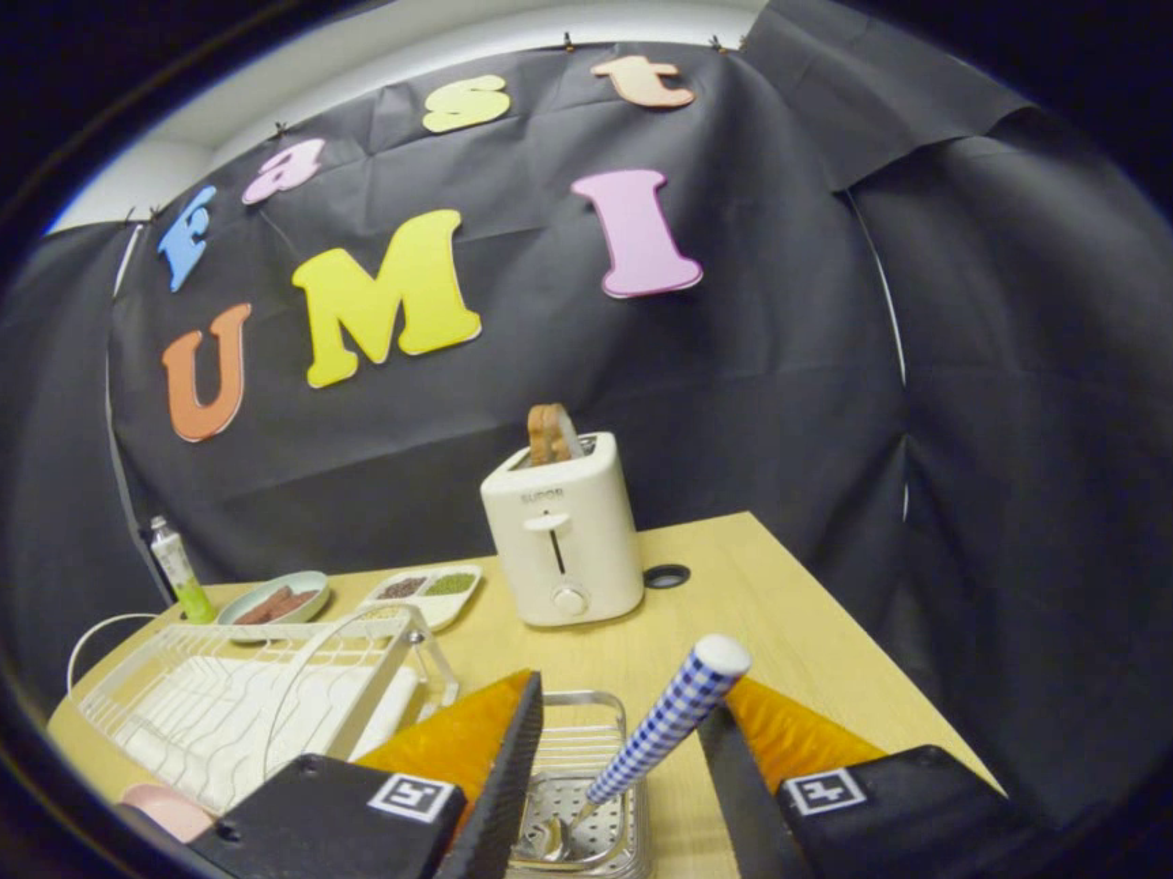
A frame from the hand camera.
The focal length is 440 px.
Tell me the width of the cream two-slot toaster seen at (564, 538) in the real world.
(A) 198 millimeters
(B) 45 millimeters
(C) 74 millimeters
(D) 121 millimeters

D

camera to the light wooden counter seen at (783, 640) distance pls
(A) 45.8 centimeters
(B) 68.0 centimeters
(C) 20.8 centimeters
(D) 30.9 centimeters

D

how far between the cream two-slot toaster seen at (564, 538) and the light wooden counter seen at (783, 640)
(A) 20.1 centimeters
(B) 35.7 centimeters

A

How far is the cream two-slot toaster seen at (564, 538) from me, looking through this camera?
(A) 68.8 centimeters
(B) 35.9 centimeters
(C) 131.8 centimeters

B

